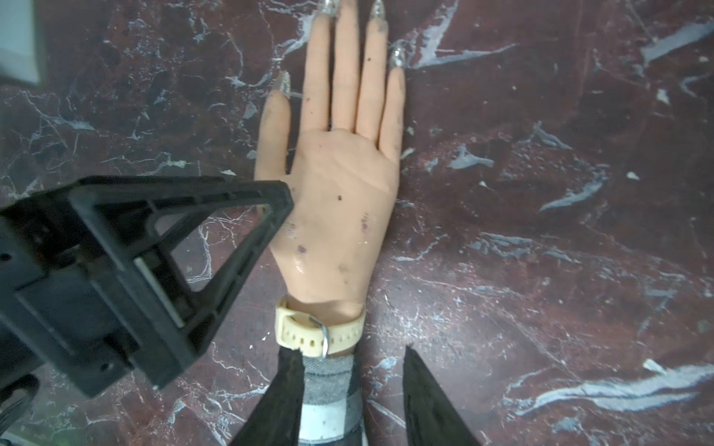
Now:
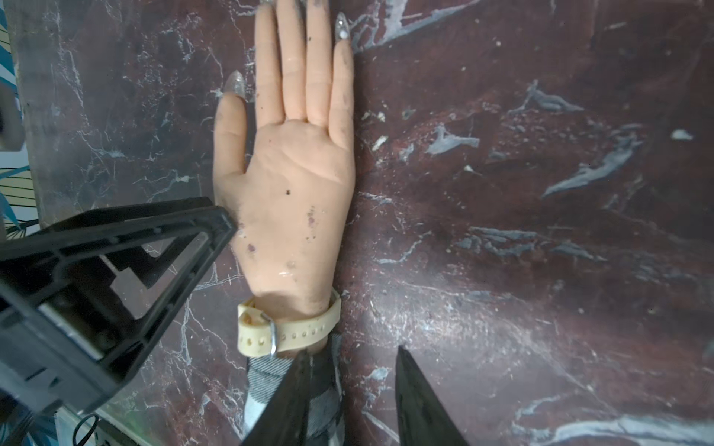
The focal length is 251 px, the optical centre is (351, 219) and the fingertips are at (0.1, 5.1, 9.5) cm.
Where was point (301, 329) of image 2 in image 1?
[346, 332]
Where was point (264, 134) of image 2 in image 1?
[313, 138]
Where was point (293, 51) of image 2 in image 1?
[350, 66]
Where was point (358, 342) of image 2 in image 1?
[369, 334]
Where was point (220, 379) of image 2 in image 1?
[202, 381]
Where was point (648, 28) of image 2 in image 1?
[616, 97]
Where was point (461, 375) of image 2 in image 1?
[463, 359]
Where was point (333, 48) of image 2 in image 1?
[387, 71]
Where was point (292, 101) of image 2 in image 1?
[345, 112]
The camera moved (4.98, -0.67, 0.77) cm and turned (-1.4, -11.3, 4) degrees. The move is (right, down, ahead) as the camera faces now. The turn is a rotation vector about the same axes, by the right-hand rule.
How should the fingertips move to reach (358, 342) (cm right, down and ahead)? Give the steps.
In image 1: (369, 334)
Lens distortion: small
Without the rotation = (369, 334) rotated by (1.4, 11.3, -4) degrees = (428, 327)
Parallax in x = 428 - 358 = 70 px
Pixels from centre = 428 - 351 = 77 px
Depth = (focal length * move right - pixels from centre * move ahead) / parallax = (251 * 4.98 - 77 * 0.77) / 70 = (1249.98 - 59.29) / 70 = 1190.69 / 70 = 17.0 cm
Right of the camera: about 0.5 cm
Down from the camera: about 7.8 cm
From the fingertips = (right, down, depth) - fingertips = (0.5, 7.8, 17.0) - (0.1, 5.1, 9.5) = (0.4, 2.7, 7.5) cm
If I closed now, would that point be between the fingertips? no
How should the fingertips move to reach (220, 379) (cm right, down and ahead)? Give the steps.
In image 1: (202, 381)
Lens distortion: small
Without the rotation = (202, 381) rotated by (1.4, 11.3, -4) degrees = (274, 367)
Parallax in x = 274 - 220 = 54 px
Pixels from centre = 274 - 351 = -77 px
Depth = (focal length * move right - pixels from centre * move ahead) / parallax = (251 * 4.98 - (-77) * 0.77) / 54 = (1249.98 - (-59.29)) / 54 = 1309.27 / 54 = 24.2 cm
Right of the camera: about -12.6 cm
Down from the camera: about 14.4 cm
From the fingertips = (right, down, depth) - fingertips = (-12.6, 14.4, 24.2) - (0.1, 5.1, 9.5) = (-12.7, 9.3, 14.7) cm
If I closed now, would that point be between the fingertips? no
